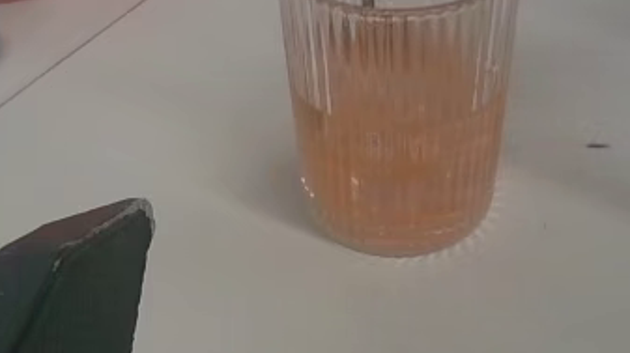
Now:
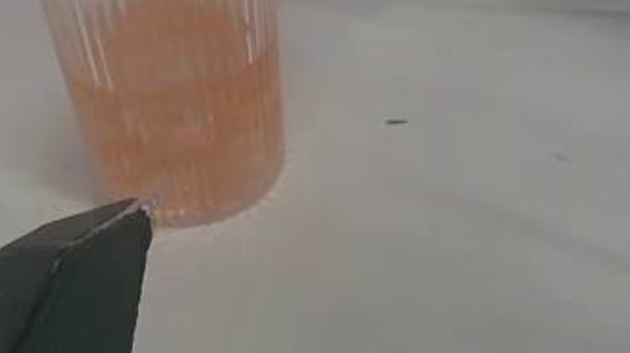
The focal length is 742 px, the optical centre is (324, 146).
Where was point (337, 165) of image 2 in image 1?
[539, 193]
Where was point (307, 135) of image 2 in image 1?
[504, 159]
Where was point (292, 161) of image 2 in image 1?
[492, 187]
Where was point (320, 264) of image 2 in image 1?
[535, 299]
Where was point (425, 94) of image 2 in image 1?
[623, 119]
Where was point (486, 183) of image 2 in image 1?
out of view
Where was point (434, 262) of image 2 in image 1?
out of view
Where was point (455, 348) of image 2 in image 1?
out of view
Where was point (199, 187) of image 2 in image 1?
[408, 213]
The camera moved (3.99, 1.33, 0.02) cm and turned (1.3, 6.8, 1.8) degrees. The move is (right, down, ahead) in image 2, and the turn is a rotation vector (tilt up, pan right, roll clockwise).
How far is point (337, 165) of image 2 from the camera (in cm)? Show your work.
Same point in image 1: (539, 193)
Lens distortion: small
With the camera's turn undone = (539, 193) rotated by (-1.3, -6.8, -1.8) degrees = (448, 203)
Parallax in x = 448 - 337 = 111 px
Pixels from centre = 448 - 324 = 124 px
Depth = (focal length * move right - pixels from centre * move ahead) / parallax = (742 * 3.99 - 124 * 0.02) / 111 = (2960.58 - 2.48) / 111 = 2958.1 / 111 = 26.6 cm
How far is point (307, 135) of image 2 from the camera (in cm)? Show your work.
Same point in image 1: (504, 159)
Lens distortion: small
With the camera's turn undone = (504, 159) rotated by (-1.3, -6.8, -1.8) degrees = (414, 171)
Parallax in x = 414 - 307 = 107 px
Pixels from centre = 414 - 324 = 90 px
Depth = (focal length * move right - pixels from centre * move ahead) / parallax = (742 * 3.99 - 90 * 0.02) / 107 = (2960.58 - 1.8) / 107 = 2958.78 / 107 = 27.7 cm
